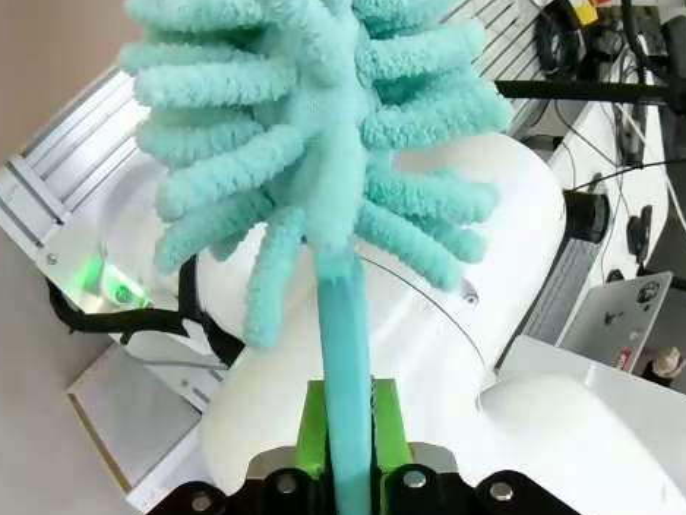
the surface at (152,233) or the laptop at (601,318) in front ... the surface at (152,233)
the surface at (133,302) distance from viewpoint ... 48.1 cm
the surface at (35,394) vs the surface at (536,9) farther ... the surface at (35,394)
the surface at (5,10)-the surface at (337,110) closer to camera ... the surface at (337,110)
